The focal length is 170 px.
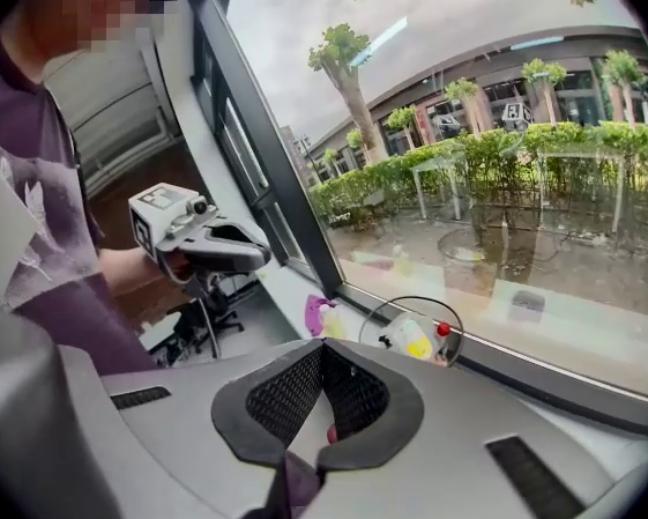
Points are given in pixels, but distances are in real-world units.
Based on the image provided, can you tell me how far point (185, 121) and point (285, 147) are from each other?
1.202 metres

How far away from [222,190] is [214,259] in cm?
139.4

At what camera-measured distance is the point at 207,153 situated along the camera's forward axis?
1105 millimetres

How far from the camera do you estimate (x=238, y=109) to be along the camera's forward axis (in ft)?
1.672

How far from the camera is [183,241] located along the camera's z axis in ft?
0.570

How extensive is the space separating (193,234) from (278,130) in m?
0.669

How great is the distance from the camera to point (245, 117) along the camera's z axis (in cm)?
53.0

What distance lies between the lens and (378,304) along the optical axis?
27.25 inches

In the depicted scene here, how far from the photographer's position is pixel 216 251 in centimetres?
16.6

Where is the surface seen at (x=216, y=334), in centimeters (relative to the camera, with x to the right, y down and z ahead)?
(-113.8, 81.3, 160.3)

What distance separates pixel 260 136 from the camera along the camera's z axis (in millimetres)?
582

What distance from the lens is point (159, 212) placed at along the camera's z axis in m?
0.164

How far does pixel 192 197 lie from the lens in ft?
0.663

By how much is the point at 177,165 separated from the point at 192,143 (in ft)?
3.502

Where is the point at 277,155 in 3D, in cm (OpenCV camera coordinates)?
(-18.8, -42.8, 63.5)

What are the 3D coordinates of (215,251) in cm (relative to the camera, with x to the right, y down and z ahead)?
(-11.5, -0.8, 16.6)

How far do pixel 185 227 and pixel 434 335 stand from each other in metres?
0.514

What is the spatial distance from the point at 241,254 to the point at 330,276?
0.731m
